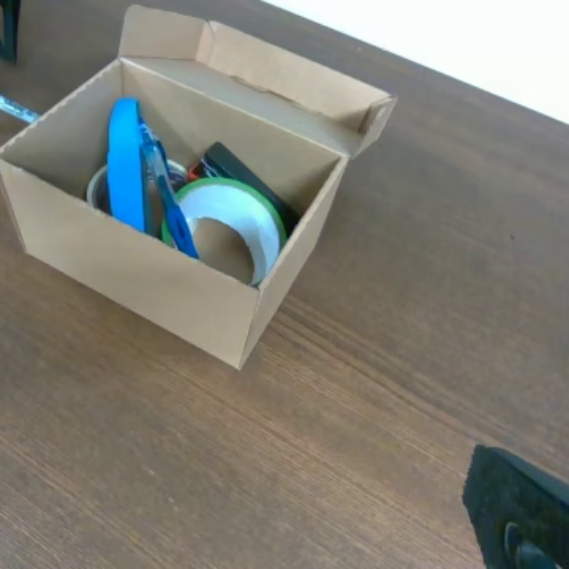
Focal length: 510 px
I need to move sideways to line up with the tan cardboard box at (267, 86), and the move is 3.5 centimeters right.
Along where the gripper points, the separation between its tips and the tan cardboard box at (267, 86) is 43.6 centimeters.
